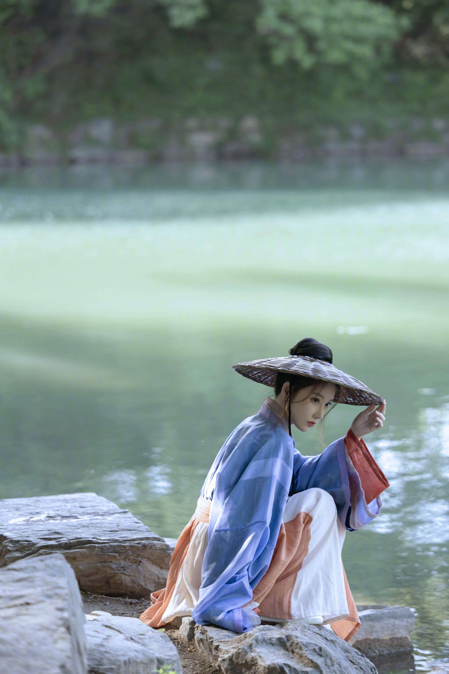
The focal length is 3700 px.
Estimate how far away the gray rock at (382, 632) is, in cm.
1111.7
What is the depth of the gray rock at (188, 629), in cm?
1067.5
